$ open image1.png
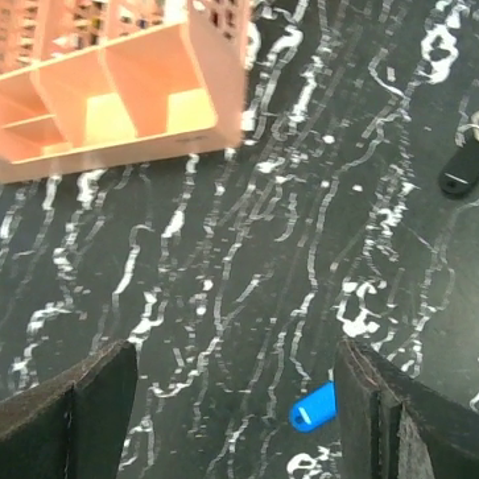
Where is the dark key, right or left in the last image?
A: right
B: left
A
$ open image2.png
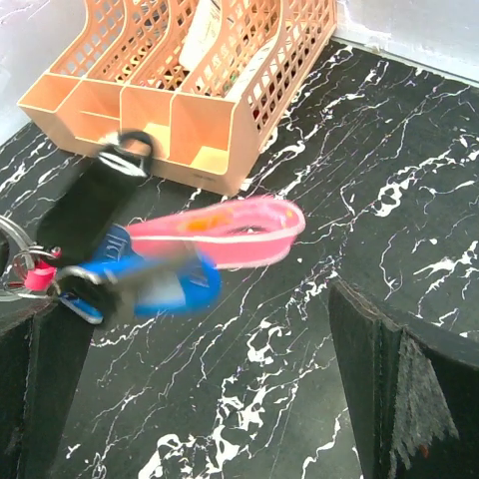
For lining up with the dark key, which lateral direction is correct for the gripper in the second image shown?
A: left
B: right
A
